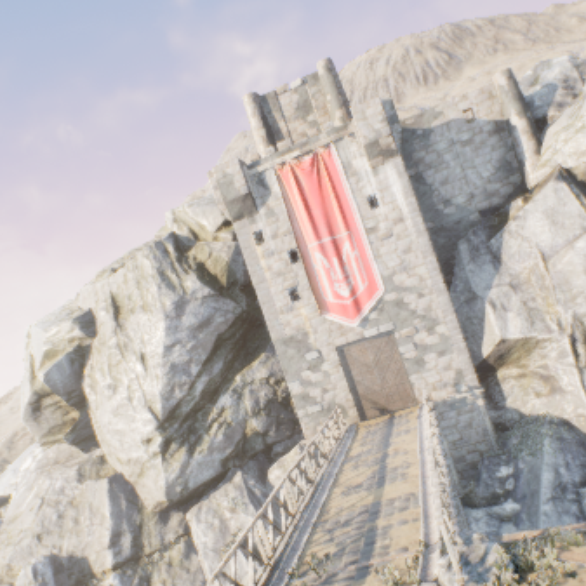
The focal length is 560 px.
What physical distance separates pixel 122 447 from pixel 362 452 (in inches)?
633

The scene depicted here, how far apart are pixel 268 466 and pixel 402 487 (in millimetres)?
16050

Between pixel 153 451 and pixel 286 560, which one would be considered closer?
pixel 286 560

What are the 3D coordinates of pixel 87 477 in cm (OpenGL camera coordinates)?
(-1240, -1118, -3271)

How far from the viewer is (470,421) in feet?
87.1

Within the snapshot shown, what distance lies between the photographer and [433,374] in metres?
27.0

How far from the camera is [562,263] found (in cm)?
2542

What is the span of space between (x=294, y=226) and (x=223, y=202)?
3.88 metres

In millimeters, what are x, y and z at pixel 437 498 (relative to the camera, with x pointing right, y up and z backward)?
(2647, -3793, -9980)

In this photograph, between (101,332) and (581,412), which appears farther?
(101,332)

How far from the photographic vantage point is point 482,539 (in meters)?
10.2

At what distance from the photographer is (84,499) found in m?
31.3

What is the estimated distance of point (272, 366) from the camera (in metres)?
30.2

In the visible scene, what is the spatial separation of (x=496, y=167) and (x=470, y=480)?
15975mm

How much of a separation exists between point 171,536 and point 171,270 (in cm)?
1451

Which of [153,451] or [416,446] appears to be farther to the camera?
[153,451]

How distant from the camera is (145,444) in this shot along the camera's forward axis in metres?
29.5

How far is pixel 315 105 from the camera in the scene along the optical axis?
33.9 meters

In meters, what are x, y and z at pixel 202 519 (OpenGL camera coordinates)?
(-4.76, -11.89, -28.28)

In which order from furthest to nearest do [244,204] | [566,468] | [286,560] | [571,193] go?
1. [244,204]
2. [571,193]
3. [566,468]
4. [286,560]

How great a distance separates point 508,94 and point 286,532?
24.7m

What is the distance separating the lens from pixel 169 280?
31.0 meters

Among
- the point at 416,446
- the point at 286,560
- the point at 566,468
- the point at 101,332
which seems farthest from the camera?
the point at 101,332
